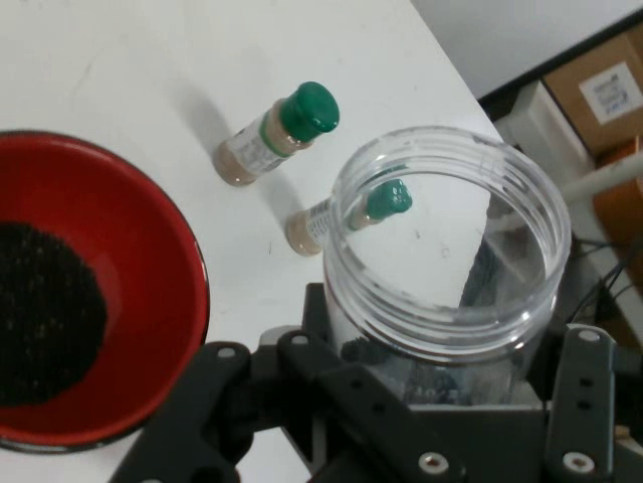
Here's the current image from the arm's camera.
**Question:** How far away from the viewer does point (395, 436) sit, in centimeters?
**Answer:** 10.0

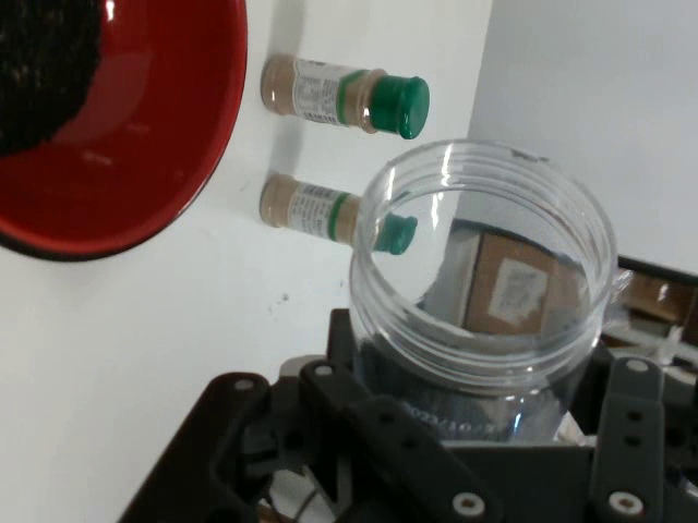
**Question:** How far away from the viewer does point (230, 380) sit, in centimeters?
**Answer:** 14.1

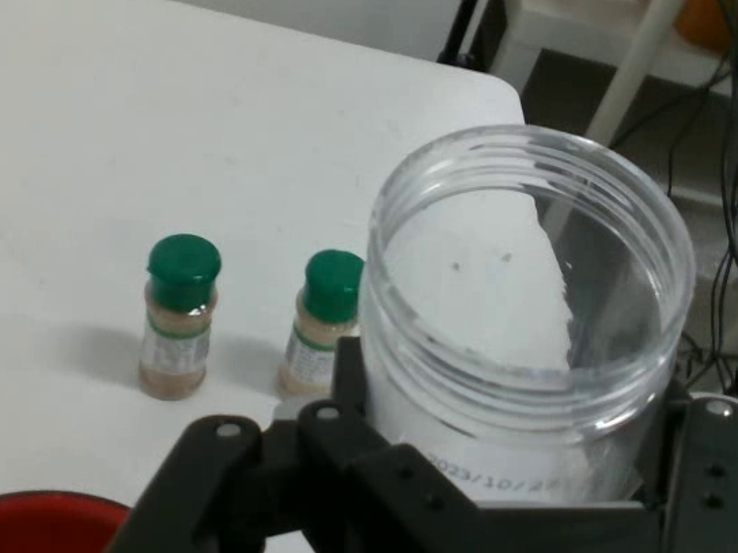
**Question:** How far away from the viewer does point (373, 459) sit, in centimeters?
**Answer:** 12.1

